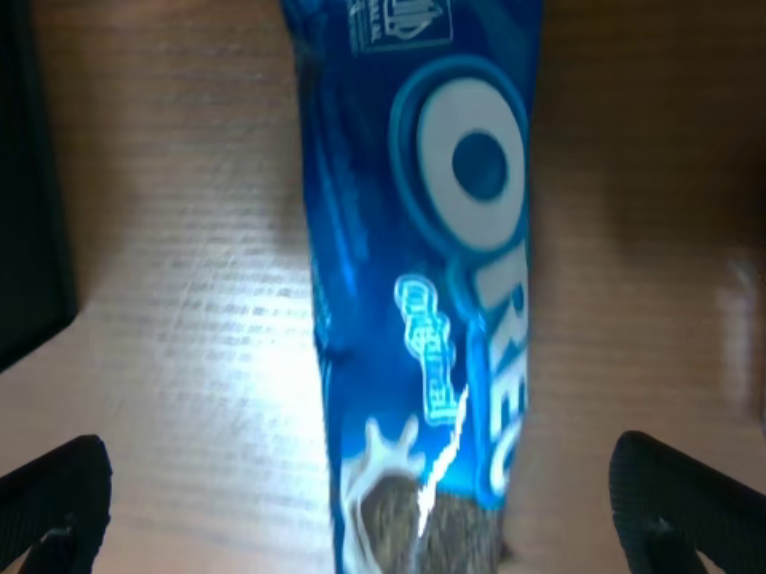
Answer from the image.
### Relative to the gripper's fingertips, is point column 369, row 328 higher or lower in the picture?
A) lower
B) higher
B) higher

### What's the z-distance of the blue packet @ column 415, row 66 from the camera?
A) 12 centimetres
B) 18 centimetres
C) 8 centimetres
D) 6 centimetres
C) 8 centimetres

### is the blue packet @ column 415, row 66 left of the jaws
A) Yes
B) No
B) No

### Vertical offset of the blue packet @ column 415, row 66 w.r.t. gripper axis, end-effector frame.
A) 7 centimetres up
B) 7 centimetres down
A) 7 centimetres up

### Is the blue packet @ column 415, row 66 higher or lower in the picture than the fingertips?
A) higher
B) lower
A) higher

